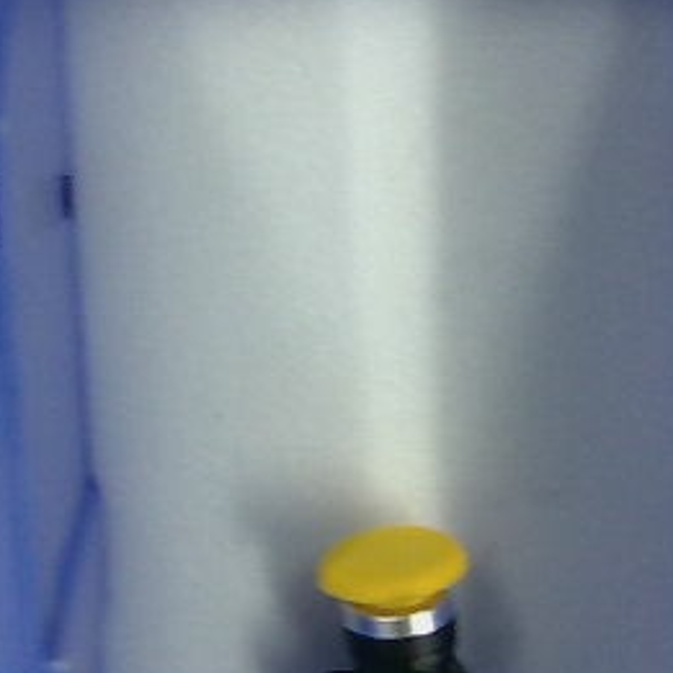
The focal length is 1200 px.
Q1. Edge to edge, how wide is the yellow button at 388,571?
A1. Around 3.8 centimeters across.

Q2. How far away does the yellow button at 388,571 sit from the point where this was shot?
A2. About 30.5 centimeters from the camera.

